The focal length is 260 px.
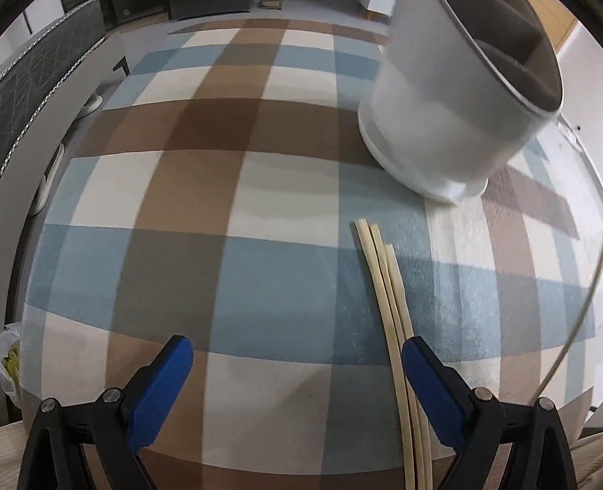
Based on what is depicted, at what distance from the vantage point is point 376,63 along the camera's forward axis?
24.3cm

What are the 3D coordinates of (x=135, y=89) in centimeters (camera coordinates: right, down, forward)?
(-16.4, -16.3, 19.1)

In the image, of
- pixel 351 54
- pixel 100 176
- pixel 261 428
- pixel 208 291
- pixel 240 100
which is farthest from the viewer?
pixel 351 54

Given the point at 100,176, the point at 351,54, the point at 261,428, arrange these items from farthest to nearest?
the point at 351,54, the point at 100,176, the point at 261,428

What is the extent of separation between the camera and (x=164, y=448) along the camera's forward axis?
9.1 cm

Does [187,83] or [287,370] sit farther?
[187,83]

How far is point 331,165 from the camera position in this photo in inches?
6.59

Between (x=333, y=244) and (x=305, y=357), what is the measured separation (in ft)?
0.206

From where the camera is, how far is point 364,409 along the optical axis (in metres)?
0.112

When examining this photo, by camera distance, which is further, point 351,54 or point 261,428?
point 351,54

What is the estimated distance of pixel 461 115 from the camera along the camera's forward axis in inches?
3.86

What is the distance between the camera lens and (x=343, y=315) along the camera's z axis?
131 millimetres

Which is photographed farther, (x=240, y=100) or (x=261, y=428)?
(x=240, y=100)

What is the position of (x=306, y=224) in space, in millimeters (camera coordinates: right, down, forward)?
(3, -12, 148)

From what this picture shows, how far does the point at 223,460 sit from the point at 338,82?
11.70 inches

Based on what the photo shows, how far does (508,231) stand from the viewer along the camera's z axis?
171mm

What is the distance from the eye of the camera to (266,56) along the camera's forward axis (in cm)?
22.3

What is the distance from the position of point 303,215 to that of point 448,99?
0.336 ft

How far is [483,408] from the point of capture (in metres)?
0.053

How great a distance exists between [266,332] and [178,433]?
74 millimetres

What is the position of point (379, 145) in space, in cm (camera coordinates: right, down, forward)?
(5.0, -6.5, 15.4)

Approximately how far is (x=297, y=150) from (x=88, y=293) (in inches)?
6.43

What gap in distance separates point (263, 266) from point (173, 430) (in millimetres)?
102
